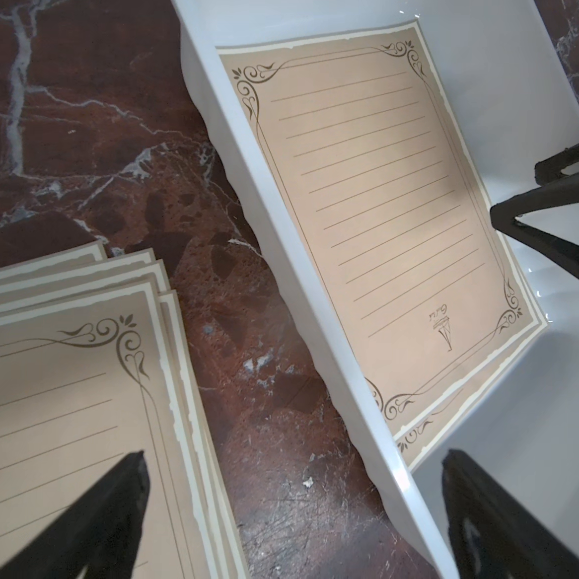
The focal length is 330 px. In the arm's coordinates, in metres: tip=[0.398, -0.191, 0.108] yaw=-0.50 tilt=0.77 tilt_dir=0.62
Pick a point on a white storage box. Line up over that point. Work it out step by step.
White storage box: pixel (563, 428)
Going straight down, the gripper lands at: (226, 415)
Offset right in the image ≈ 0.232 m
Offset up in the image ≈ -0.019 m
Image right, in the arm's axes = (cos(yaw), sin(yaw)) = (cos(-0.50), sin(-0.50)) = (0.878, -0.479)
Image up, in the arm's axes = (-sin(yaw), cos(yaw)) = (0.479, 0.878)
Move = offset right · image right + offset up · image up = 0.232 · (0.878, -0.479) + (-0.019) · (0.479, 0.878) = (0.195, -0.128) m
Goal = tip + move = (0.398, -0.191) + (0.195, -0.128) = (0.593, -0.319) m
Length of the move = √(0.195² + (-0.128)²) = 0.233 m
Lined up to begin with (within 0.02 m)? 0.233 ≥ 0.02, so no
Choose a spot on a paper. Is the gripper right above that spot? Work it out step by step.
Paper: pixel (344, 106)
Going straight down, the gripper lands at: (226, 415)
Offset right in the image ≈ 0.074 m
Offset up in the image ≈ 0.191 m
Image right, in the arm's axes = (cos(yaw), sin(yaw)) = (cos(-0.50), sin(-0.50)) = (0.878, -0.479)
Image up, in the arm's axes = (-sin(yaw), cos(yaw)) = (0.479, 0.878)
Move = offset right · image right + offset up · image up = 0.074 · (0.878, -0.479) + 0.191 · (0.479, 0.878) = (0.156, 0.132) m
Goal = tip + move = (0.398, -0.191) + (0.156, 0.132) = (0.554, -0.059) m
Length of the move = √(0.156² + 0.132²) = 0.204 m
Lined up (within 0.02 m)? 0.204 ≥ 0.02, so no
